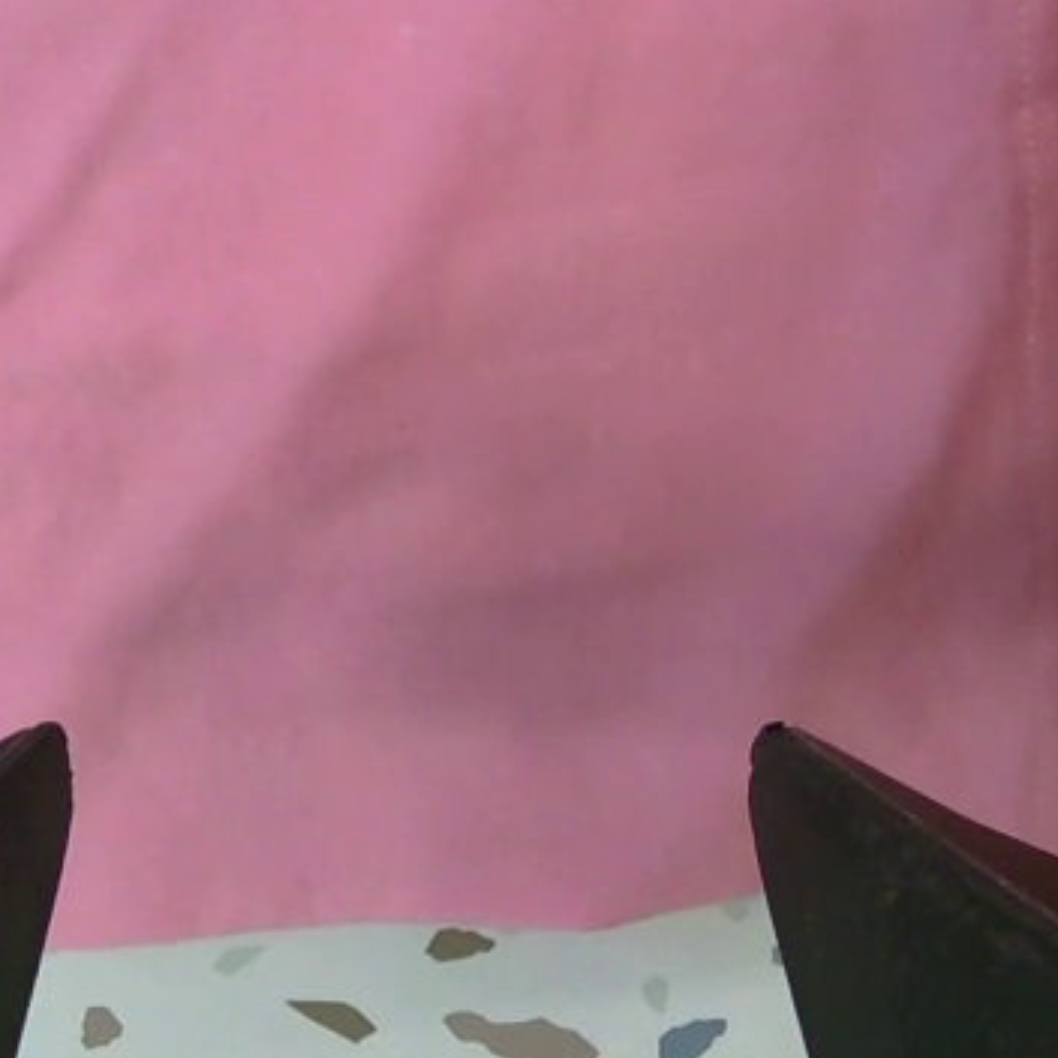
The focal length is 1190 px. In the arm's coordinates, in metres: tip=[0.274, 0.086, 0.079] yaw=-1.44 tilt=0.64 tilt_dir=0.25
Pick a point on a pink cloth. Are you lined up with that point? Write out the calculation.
Pink cloth: at (410, 356)
Going straight down, the gripper lands at: (445, 624)
Gap right in the image: about -0.006 m
Gap up in the image: about 0.048 m
Image right, in the arm's axes = (cos(yaw), sin(yaw)) = (cos(-1.44), sin(-1.44)) = (0.130, -0.991)
Image up, in the arm's axes = (-sin(yaw), cos(yaw)) = (0.991, 0.130)
Move = gap right * image right + gap up * image up = -0.006 * (0.130, -0.991) + 0.048 * (0.991, 0.130) = (0.047, 0.012) m
New position = tip + move = (0.274, 0.086) + (0.047, 0.012) = (0.321, 0.098) m
Distance to move = sqrt(0.047^2 + 0.012^2) = 0.049 m
Lined up (within 0.02 m)? 0.049 >= 0.02, so no
